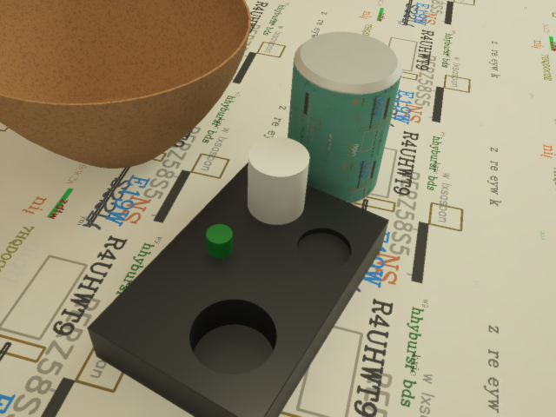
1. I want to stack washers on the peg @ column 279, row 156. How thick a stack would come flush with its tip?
4 cm
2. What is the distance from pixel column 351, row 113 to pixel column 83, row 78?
26 cm
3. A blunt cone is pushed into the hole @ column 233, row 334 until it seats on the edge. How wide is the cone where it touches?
5 cm
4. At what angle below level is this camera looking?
45 deg
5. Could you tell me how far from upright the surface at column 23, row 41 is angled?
32 deg
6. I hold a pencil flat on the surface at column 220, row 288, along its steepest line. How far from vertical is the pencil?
90 deg
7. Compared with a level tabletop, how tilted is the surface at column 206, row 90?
76 deg
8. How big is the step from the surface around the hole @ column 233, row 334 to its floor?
3 cm
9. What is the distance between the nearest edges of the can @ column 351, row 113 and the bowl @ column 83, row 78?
4 cm
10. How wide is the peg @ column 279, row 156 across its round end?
4 cm
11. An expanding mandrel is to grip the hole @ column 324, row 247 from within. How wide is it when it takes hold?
4 cm
